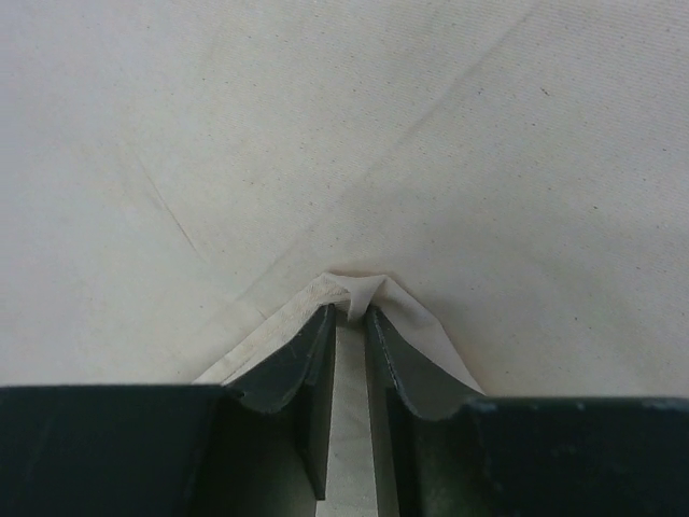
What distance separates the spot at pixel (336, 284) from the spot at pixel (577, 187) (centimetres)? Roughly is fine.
Approximately 8 cm.
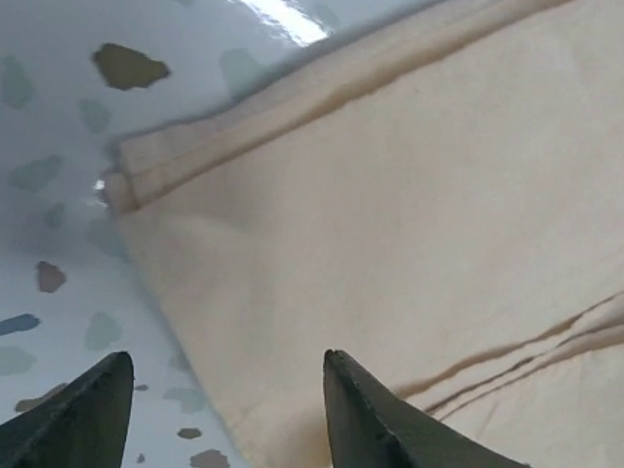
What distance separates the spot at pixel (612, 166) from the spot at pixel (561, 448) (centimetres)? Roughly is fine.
Approximately 16 cm.
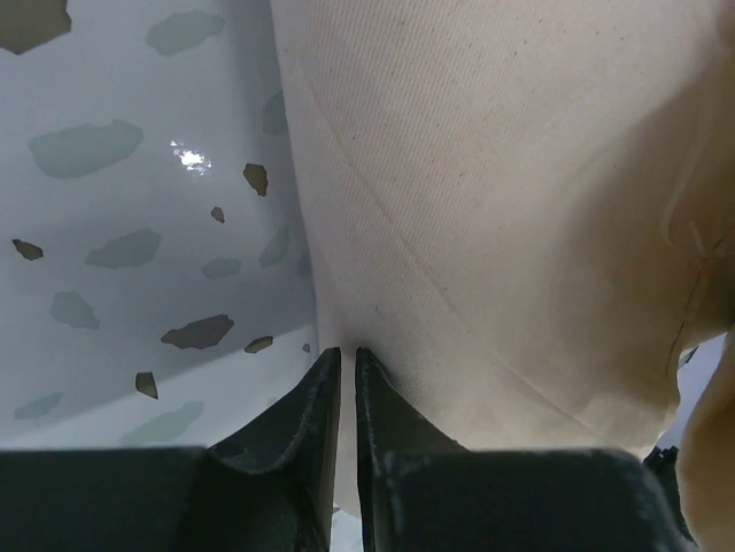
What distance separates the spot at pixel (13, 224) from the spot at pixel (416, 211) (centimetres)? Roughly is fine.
Approximately 9 cm.
